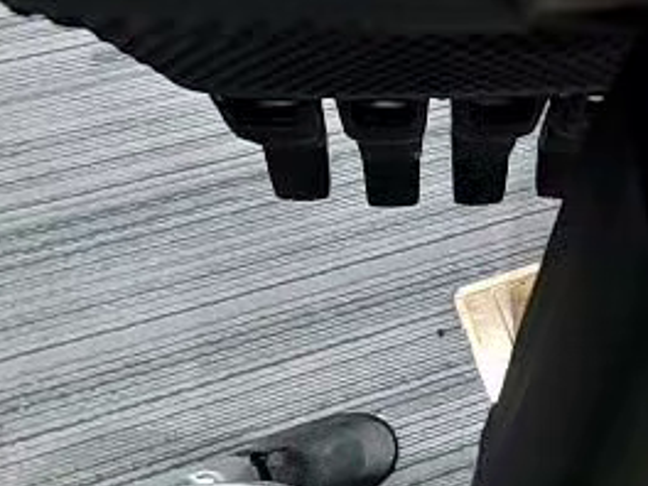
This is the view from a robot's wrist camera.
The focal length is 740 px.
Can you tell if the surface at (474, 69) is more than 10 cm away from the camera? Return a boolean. False
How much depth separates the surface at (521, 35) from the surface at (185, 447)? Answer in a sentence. The surface at (185, 447) is more remote from the camera than the surface at (521, 35) by 51.8 cm.
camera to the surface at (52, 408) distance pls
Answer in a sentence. In this image, the depth of the surface at (52, 408) is roughly 60.4 cm.
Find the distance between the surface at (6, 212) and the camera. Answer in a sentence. The depth of the surface at (6, 212) is 65.3 cm.
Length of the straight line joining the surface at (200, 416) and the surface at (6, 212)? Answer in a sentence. Measured in 3D, the distance from the surface at (200, 416) to the surface at (6, 212) is 22.8 cm.
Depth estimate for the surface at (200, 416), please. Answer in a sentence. From the lens, the surface at (200, 416) is about 59.4 cm away.
